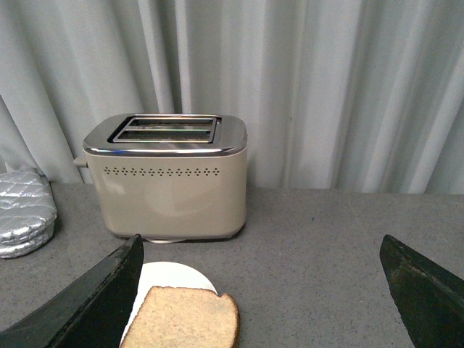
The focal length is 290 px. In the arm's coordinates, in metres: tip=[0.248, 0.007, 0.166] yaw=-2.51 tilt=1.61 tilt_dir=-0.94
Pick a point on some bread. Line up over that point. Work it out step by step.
Bread: pixel (176, 317)
Going straight down, the gripper lands: below the picture
Gap right in the picture ≈ -0.086 m
Gap up in the picture ≈ 0.159 m
Picture right, in the arm's axes = (cos(yaw), sin(yaw)) = (cos(-2.51), sin(-2.51)) = (-0.807, -0.590)
Picture up, in the arm's axes = (-sin(yaw), cos(yaw)) = (0.590, -0.807)
Move = gap right · picture right + gap up · picture up = -0.086 · (-0.807, -0.590) + 0.159 · (0.590, -0.807) = (0.163, -0.078) m
Target = tip + move = (0.248, 0.007) + (0.163, -0.078) = (0.411, -0.071) m
Distance to move = √(0.163² + (-0.078)²) = 0.181 m
Already lined up (within 0.02 m)? 0.181 ≥ 0.02, so no
